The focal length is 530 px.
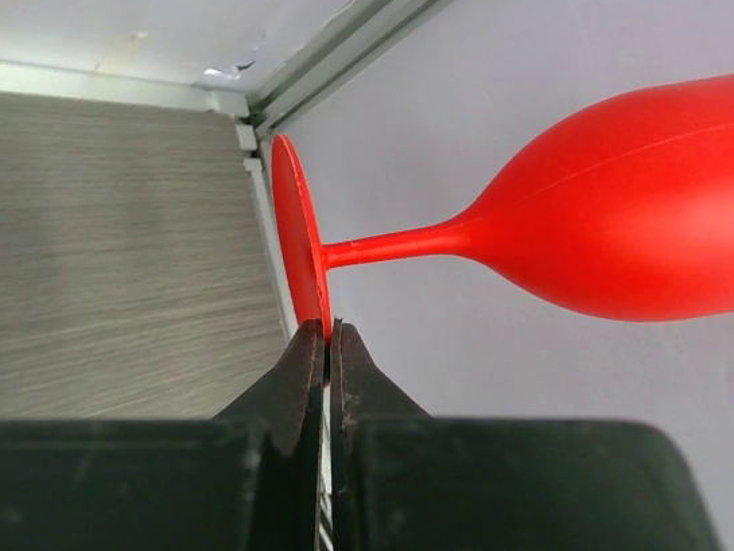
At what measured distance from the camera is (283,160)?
155 mm

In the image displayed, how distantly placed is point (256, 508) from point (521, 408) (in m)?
0.319

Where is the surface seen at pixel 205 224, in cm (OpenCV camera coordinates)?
(-11.5, -3.6, 36.9)

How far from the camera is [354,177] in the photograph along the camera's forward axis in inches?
16.15

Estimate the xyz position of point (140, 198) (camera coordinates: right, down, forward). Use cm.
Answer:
(-15.0, -5.1, 34.0)

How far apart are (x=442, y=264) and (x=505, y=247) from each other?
198mm

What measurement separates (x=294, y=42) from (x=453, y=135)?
0.145 metres

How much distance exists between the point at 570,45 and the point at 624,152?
166mm

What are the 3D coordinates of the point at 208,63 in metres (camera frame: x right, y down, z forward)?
(-0.118, -0.157, 0.384)

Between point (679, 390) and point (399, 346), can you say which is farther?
point (399, 346)

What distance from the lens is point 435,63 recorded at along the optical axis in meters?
0.349

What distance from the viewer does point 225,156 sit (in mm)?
395

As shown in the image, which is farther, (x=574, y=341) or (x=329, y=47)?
(x=329, y=47)

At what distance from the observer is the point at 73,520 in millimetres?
30

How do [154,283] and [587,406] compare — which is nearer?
[587,406]

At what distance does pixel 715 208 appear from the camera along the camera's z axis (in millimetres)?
146

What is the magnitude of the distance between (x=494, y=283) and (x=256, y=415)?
0.900ft

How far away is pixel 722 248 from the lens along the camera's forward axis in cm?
14.7

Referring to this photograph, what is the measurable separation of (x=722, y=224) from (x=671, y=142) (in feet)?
0.087

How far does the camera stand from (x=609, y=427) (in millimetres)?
36

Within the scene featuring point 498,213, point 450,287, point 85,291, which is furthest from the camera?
point 450,287

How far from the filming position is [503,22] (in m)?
0.314

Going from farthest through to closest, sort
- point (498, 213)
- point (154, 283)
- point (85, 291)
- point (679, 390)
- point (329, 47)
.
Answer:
point (329, 47) → point (154, 283) → point (85, 291) → point (679, 390) → point (498, 213)
